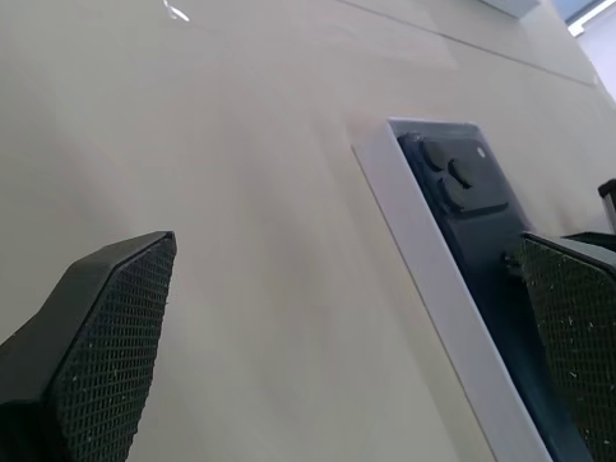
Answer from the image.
Q: i need the depth for point (467,197)
1) 23.1 centimeters
2) 33.7 centimeters
A: 1
Q: Any idea how far point (244,248) is from point (467,197)?
1) 38.5 centimeters
2) 11.9 centimeters
3) 21.4 centimeters
4) 69.3 centimeters
A: 2
Q: Measure point (364,283) to point (0,47), straight line.
1) 14.0 centimeters
2) 3.0 centimeters
3) 6.5 centimeters
A: 1
